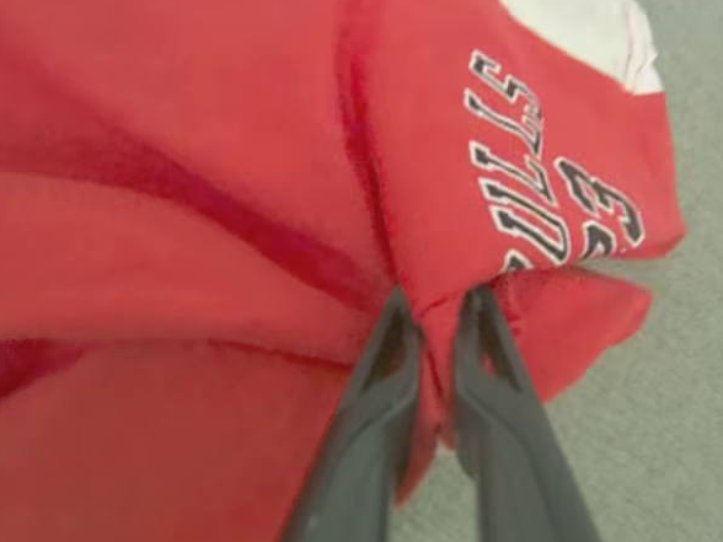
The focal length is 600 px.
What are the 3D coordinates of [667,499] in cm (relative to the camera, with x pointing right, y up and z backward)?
(9.2, -6.9, -16.7)

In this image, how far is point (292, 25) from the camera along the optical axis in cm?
15.5

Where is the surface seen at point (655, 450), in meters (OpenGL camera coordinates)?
(0.090, -0.055, -0.169)

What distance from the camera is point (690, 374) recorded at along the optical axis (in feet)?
0.592

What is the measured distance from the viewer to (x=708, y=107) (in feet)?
0.725

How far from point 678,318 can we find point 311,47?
0.463 feet

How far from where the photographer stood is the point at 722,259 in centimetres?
19.9

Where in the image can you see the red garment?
(10, 186)

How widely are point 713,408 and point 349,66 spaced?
6.12 inches

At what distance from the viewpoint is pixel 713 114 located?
221 millimetres

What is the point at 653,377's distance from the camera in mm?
176

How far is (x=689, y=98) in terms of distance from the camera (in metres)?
0.217

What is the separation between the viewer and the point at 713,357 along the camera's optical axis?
185mm
